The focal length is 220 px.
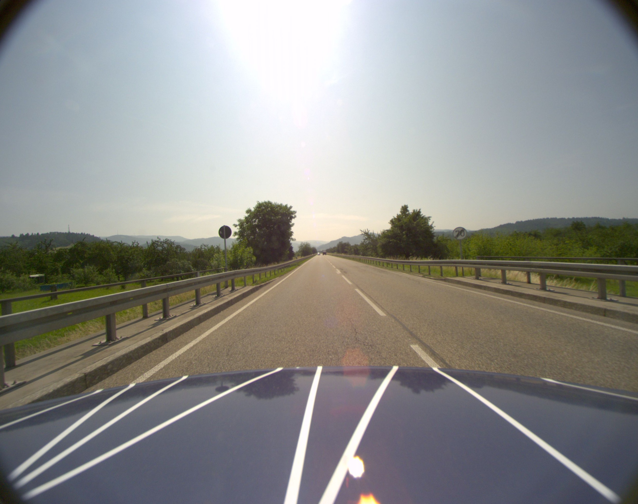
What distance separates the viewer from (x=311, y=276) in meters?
16.0

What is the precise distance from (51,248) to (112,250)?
18.4 metres

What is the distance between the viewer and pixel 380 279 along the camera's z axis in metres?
13.9

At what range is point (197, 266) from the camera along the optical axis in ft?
151

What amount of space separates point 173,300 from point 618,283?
9604 millimetres

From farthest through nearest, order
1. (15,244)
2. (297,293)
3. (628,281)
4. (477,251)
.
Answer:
(15,244)
(477,251)
(297,293)
(628,281)

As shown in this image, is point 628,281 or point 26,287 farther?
point 26,287

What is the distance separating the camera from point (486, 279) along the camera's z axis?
10.8 m

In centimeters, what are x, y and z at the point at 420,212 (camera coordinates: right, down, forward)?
(1310, -549, 2940)

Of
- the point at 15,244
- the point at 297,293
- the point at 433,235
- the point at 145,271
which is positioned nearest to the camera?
the point at 297,293

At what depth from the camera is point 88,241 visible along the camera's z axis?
53.1 meters

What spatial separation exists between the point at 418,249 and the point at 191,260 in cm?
4660

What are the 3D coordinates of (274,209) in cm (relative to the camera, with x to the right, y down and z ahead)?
(-650, -632, 3179)

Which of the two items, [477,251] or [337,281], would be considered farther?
[477,251]

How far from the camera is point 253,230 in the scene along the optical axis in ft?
99.6

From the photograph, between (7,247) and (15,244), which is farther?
(15,244)

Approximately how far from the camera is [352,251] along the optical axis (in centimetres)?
7711

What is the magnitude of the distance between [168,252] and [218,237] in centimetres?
5049

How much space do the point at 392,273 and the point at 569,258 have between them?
91.6 ft

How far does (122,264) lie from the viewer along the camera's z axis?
4770 cm

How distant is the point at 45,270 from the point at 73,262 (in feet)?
30.2

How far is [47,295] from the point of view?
30.5 metres

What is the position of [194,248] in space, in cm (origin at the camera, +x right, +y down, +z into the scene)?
(-2832, -132, 5057)
